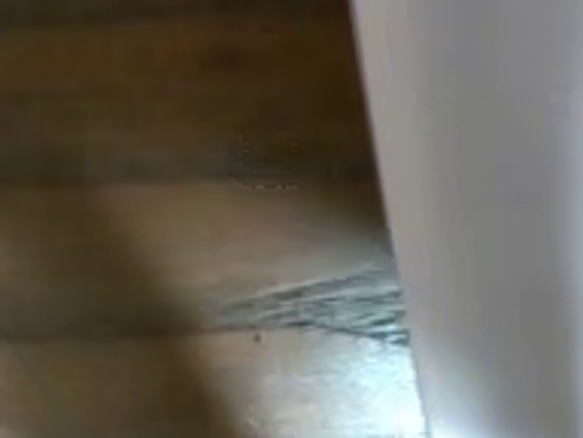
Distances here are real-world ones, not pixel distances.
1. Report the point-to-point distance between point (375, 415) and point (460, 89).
3.4cm
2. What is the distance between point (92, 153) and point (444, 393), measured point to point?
3.6cm
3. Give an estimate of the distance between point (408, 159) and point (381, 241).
0.9cm
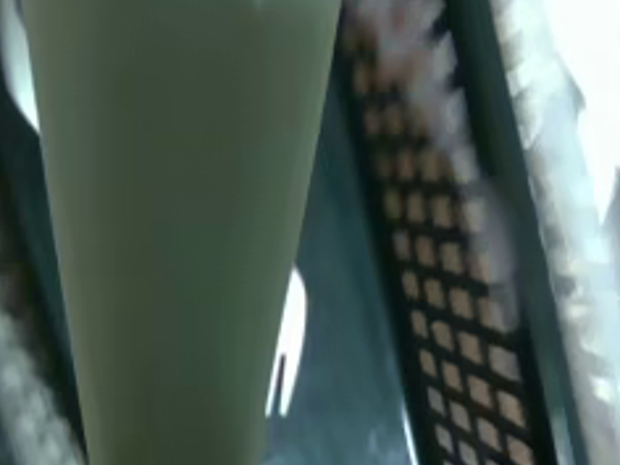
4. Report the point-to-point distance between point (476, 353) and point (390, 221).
4.9cm
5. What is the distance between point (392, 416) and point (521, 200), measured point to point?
11.4cm
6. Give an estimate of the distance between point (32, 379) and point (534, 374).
11.5cm
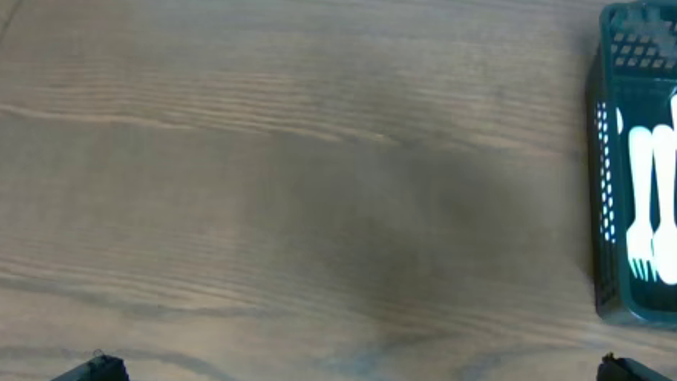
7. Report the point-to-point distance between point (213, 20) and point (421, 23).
24.9cm
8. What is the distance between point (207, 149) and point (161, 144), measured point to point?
5.2cm
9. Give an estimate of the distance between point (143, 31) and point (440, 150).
38.9cm
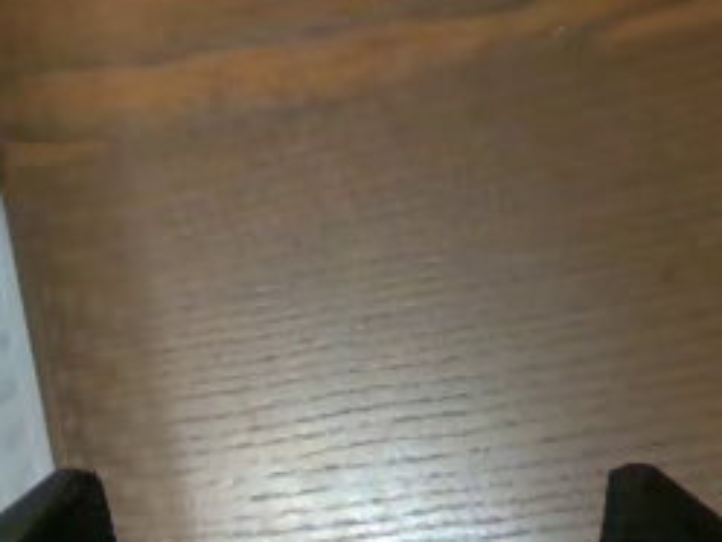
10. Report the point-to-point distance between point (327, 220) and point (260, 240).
2.1cm
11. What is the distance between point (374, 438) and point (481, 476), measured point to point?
3.2cm
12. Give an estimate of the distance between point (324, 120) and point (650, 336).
10.5cm
